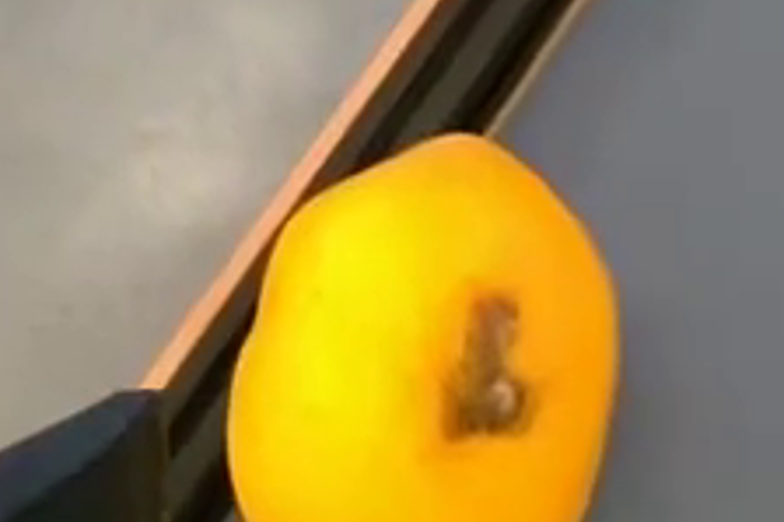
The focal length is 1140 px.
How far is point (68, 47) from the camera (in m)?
1.428
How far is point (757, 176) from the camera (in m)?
0.249
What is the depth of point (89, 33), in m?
1.429
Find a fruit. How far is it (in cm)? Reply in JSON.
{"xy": [425, 376], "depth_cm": 17.8}
